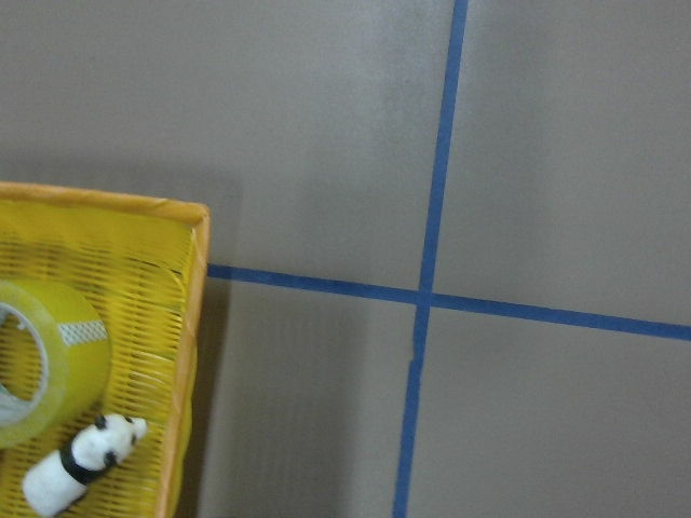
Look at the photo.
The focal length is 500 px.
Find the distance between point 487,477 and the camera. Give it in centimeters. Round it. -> roughly 35 cm
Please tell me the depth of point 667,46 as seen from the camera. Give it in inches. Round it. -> roughly 14 in
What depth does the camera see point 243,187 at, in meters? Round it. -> roughly 0.38 m
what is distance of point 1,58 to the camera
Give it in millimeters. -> roughly 410 mm
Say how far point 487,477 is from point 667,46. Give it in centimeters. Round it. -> roughly 34 cm
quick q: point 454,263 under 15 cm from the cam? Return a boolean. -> false
